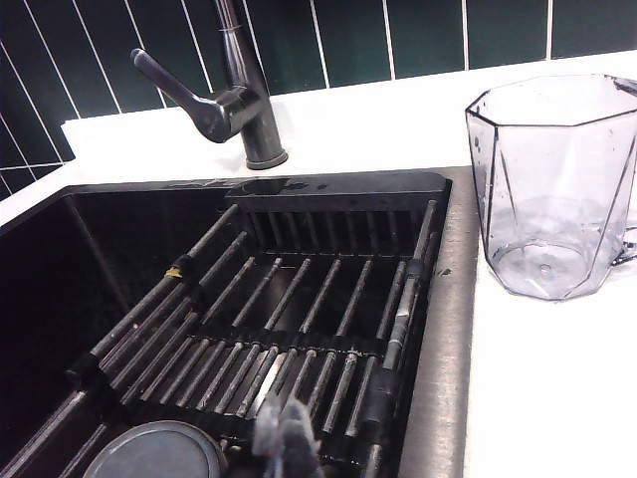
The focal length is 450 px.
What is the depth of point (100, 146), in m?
0.68
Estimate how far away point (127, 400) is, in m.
0.32
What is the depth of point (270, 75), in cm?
54.7
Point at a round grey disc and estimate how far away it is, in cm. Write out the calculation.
Position in the image: (157, 448)
Edges: (103, 449), (219, 449)
Apparent span = 219 - 103 = 116 px
True span ≈ 7.4 cm
Distance = focal length * true span / apparent span = 450 * 7.4 / 116 = 28.7 cm
